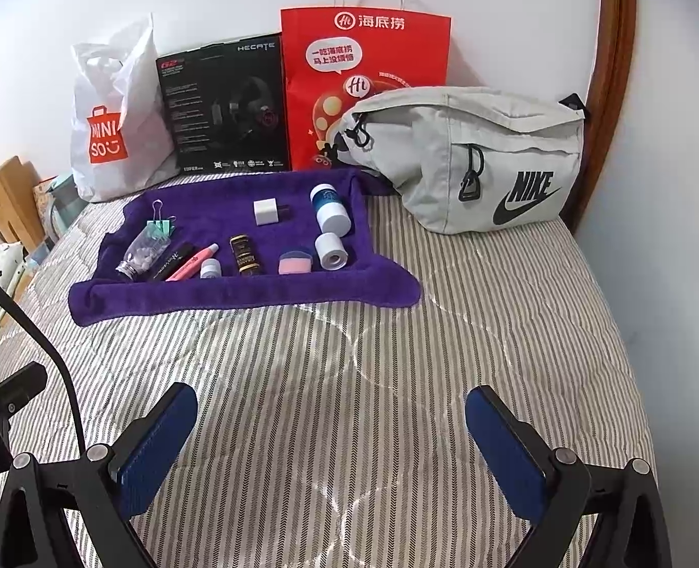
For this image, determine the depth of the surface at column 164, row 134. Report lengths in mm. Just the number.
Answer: 435
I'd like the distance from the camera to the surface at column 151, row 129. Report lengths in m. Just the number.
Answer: 0.405
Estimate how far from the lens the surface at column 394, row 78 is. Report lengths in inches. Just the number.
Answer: 14.3
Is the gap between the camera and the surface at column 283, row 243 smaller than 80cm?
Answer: yes
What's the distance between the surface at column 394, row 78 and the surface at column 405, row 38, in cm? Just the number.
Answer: 6.4
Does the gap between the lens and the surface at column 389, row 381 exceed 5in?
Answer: yes
